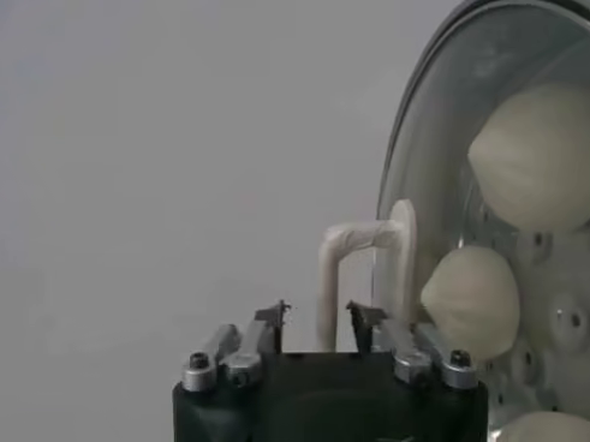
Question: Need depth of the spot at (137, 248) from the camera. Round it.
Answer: The camera is 47 cm from the spot at (137, 248).

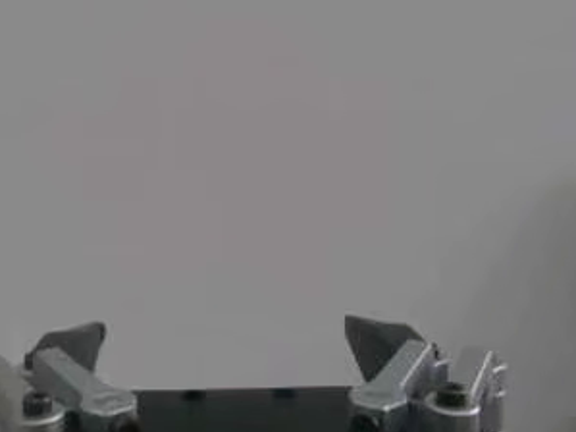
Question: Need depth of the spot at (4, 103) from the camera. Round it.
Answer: The camera is 55 cm from the spot at (4, 103).

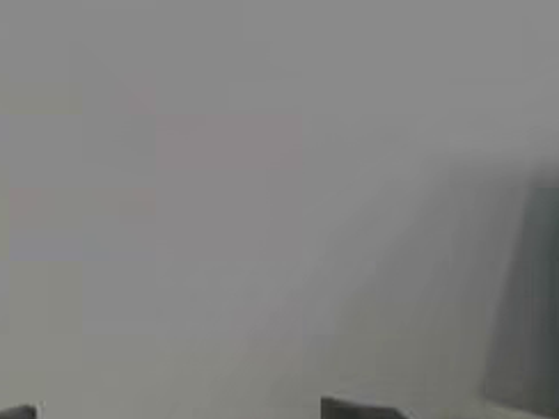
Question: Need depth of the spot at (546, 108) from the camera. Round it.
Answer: The camera is 76 cm from the spot at (546, 108).

